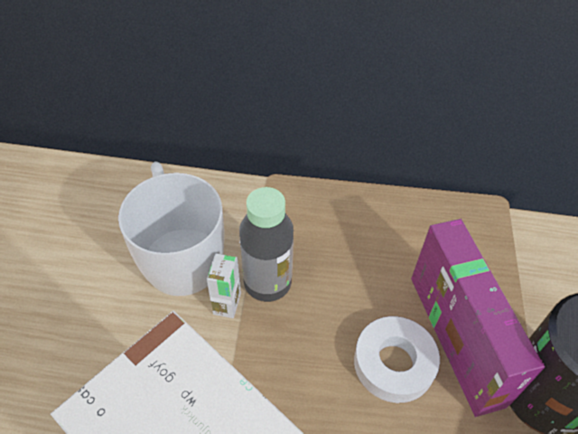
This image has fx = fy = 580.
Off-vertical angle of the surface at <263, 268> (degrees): 0 deg
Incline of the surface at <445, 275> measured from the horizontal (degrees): 90 deg
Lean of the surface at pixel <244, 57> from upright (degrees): 0 deg
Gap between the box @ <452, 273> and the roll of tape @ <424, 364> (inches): 0.5 inches
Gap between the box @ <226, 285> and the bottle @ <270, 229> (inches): 0.2 inches
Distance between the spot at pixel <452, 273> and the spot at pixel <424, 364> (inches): 3.2 inches
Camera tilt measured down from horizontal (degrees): 53 deg
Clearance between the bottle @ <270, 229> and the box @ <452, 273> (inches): 4.4 inches
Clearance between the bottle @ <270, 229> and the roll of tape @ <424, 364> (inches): 3.1 inches
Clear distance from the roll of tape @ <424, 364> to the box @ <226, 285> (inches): 4.4 inches
